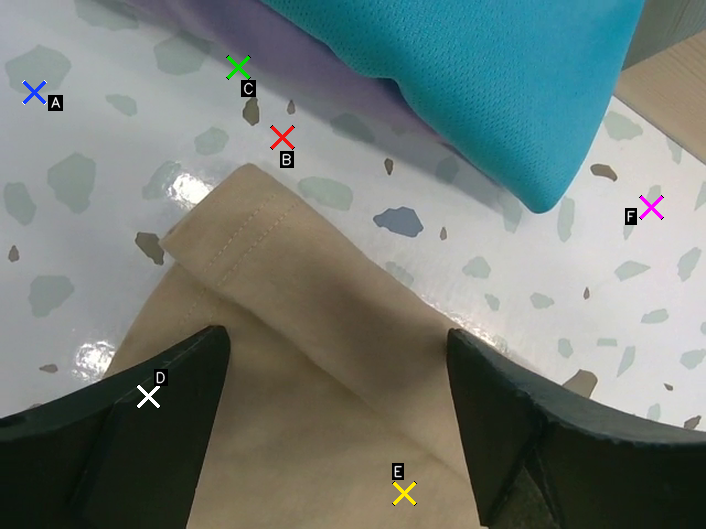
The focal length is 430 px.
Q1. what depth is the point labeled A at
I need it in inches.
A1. 5.5 in

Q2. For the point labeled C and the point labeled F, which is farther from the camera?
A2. The point labeled F

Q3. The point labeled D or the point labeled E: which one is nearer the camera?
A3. The point labeled D

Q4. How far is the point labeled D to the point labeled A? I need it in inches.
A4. 4.6 in

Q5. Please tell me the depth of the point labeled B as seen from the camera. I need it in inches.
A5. 6.2 in

